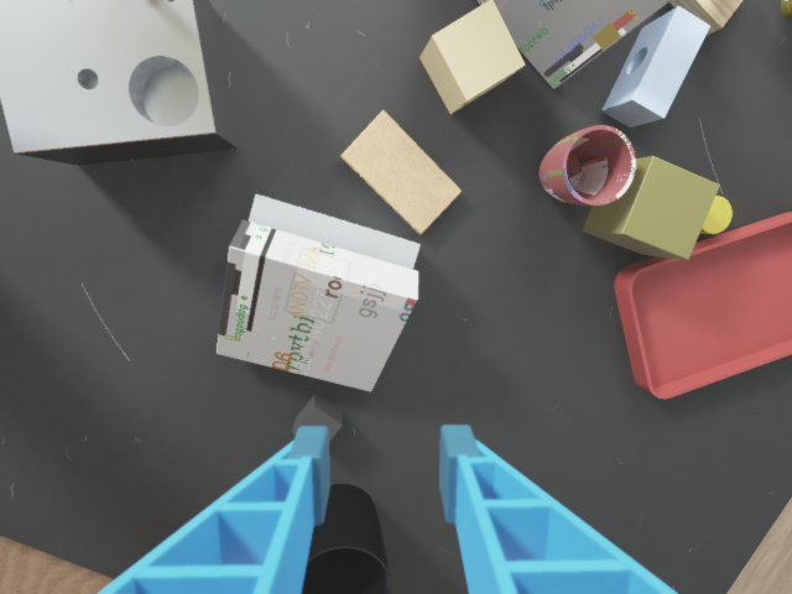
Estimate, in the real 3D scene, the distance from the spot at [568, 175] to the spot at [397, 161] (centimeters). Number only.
14.1
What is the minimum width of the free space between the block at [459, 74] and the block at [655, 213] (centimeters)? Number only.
11.3
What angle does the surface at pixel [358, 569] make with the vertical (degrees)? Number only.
2
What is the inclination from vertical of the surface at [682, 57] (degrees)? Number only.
90
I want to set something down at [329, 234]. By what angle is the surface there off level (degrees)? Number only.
0
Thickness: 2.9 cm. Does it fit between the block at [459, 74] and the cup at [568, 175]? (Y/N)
Y
